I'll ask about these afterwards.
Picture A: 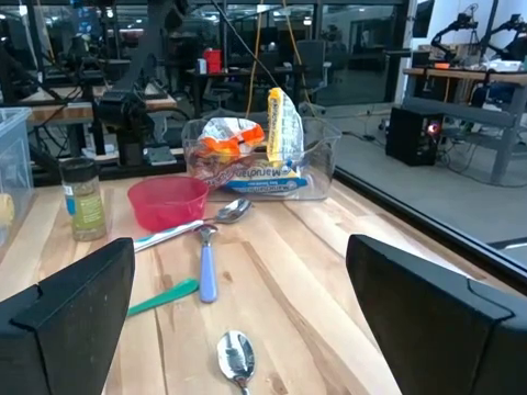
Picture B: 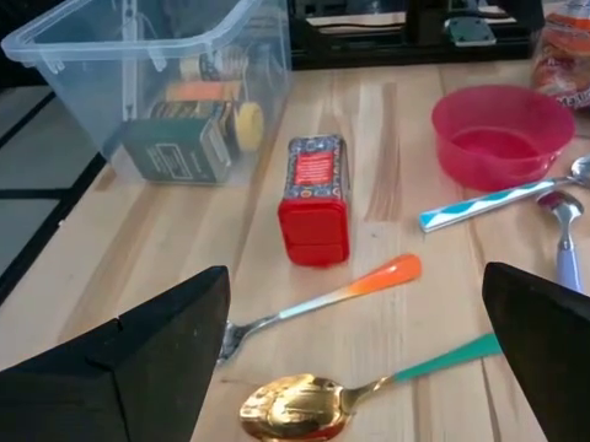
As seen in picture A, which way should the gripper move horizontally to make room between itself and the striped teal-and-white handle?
right
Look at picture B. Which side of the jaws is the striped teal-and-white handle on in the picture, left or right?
right
